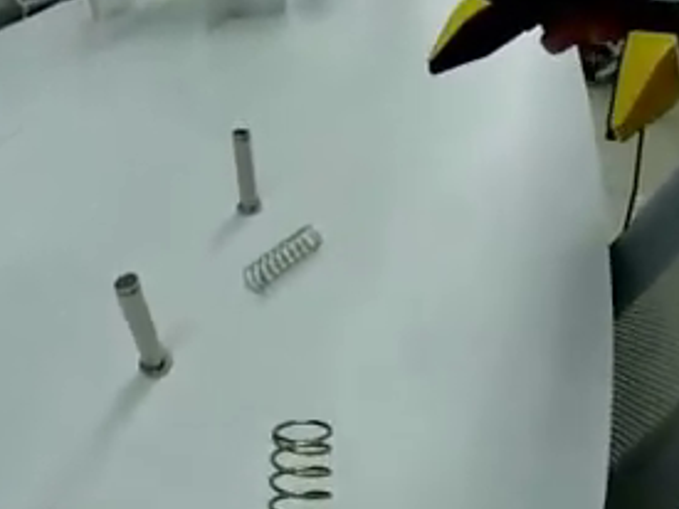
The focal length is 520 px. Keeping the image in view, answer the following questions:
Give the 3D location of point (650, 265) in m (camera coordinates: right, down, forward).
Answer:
(0.211, 0.003, 0.310)

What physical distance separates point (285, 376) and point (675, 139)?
9.348 ft

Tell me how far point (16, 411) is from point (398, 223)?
0.258 metres

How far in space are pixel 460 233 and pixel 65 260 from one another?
26.2cm

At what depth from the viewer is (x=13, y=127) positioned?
0.491 meters

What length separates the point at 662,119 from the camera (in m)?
2.500

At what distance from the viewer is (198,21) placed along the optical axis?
779 mm

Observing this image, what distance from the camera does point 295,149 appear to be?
419mm

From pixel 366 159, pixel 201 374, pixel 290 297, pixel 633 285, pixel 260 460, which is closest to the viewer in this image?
pixel 260 460

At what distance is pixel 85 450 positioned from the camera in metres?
0.210

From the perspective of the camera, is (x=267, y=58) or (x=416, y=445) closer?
(x=416, y=445)

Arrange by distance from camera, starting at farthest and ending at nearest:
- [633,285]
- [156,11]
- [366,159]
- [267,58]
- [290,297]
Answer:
[156,11]
[267,58]
[366,159]
[633,285]
[290,297]

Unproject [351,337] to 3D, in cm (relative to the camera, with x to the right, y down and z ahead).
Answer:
(0.6, 4.3, 26.8)

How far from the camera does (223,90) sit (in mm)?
527

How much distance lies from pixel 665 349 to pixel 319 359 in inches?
8.50

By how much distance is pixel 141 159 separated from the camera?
0.414 metres

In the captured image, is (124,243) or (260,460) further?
(124,243)

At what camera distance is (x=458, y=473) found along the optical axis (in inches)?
8.20

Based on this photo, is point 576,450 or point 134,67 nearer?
point 576,450

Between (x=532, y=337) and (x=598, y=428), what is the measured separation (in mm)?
64

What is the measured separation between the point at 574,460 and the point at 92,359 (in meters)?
0.247

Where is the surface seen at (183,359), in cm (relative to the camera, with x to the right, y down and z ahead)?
(-7.9, 5.3, 25.3)

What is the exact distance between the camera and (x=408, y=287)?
296 mm
